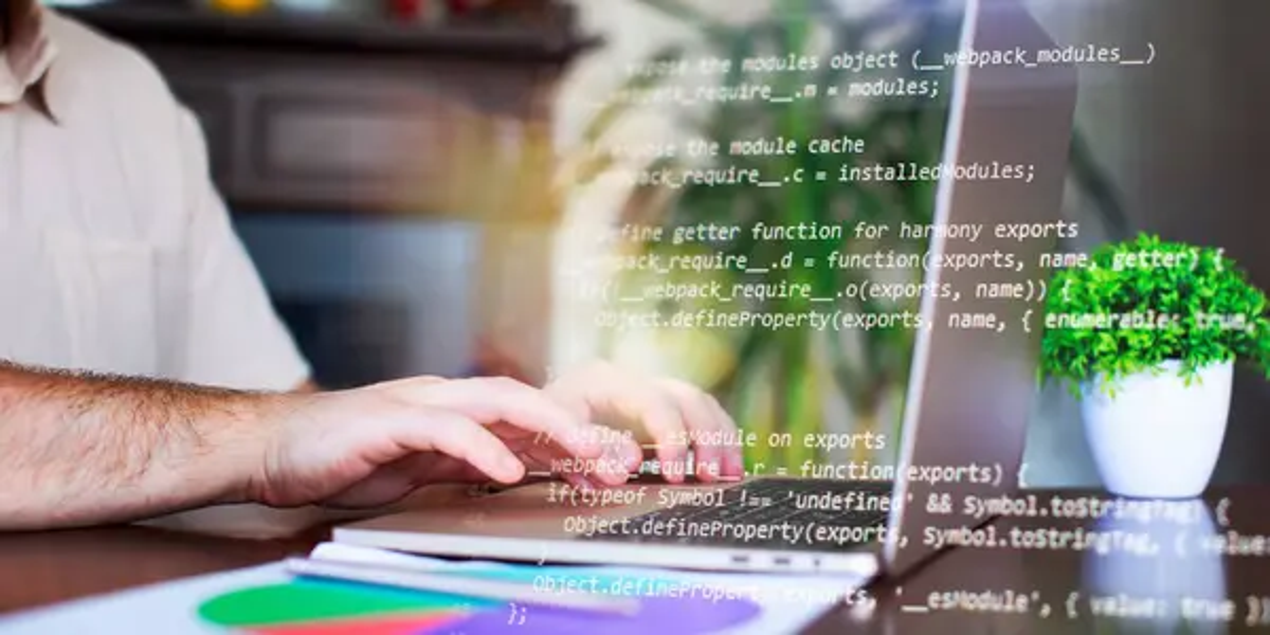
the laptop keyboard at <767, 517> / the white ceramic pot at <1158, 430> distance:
21.2 centimeters
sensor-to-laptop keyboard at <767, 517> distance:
94.2 centimeters
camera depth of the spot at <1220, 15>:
99.4 centimeters
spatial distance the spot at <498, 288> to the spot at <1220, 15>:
42.4 centimeters
